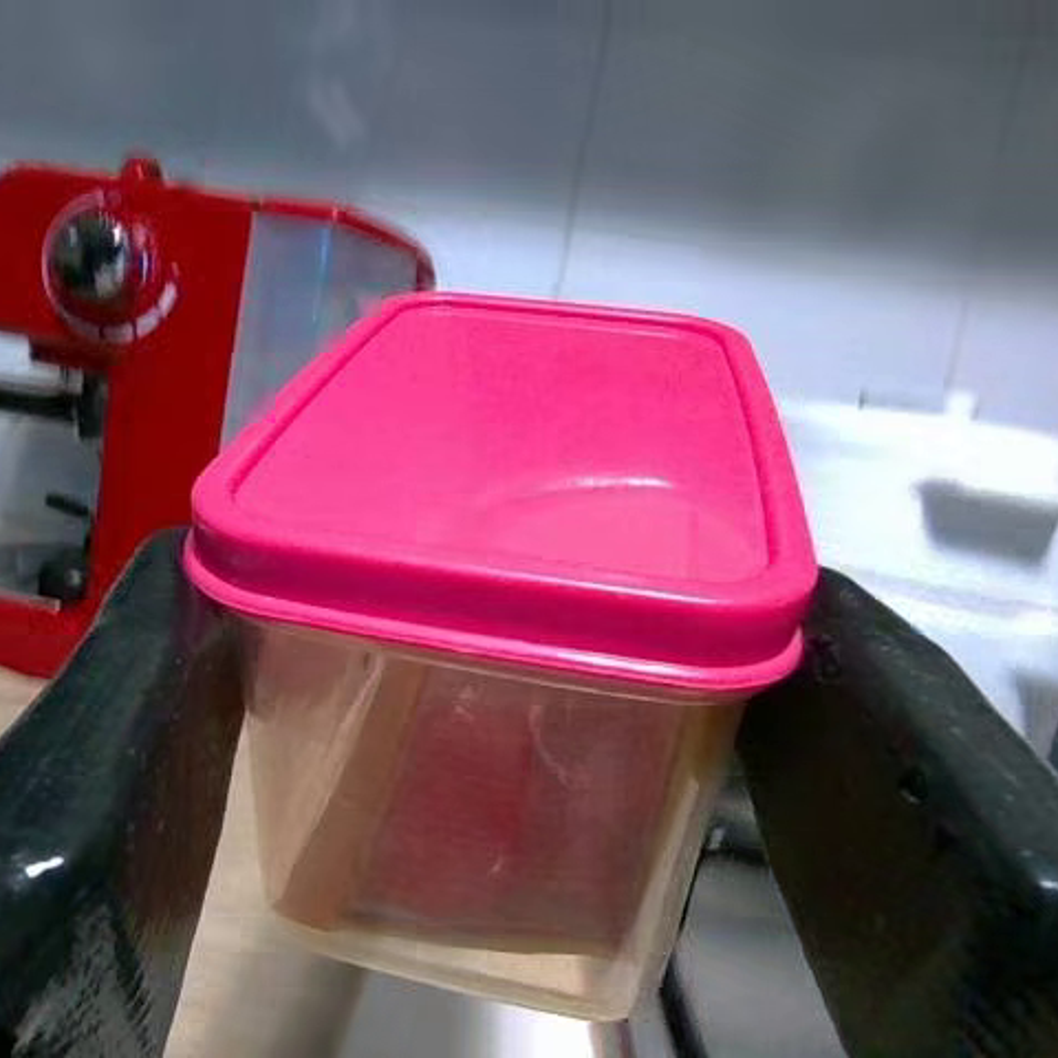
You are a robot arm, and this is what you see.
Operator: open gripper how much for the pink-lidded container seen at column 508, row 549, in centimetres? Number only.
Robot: 5.0
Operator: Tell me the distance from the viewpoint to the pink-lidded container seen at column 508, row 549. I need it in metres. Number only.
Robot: 0.081
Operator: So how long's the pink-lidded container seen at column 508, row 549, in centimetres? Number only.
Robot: 10.3
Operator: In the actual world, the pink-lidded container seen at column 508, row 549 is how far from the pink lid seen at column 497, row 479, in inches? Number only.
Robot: 0.7
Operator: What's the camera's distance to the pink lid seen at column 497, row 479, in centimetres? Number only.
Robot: 9.8
